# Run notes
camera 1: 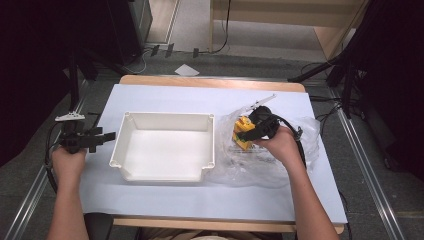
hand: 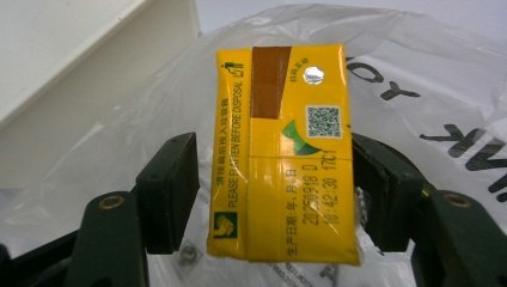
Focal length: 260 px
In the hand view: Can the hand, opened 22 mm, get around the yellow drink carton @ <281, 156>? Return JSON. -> {"estimate": false}
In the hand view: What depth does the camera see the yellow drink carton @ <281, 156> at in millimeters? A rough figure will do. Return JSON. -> {"estimate_mm": 71}
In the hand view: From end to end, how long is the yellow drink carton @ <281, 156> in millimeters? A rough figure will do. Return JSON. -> {"estimate_mm": 62}
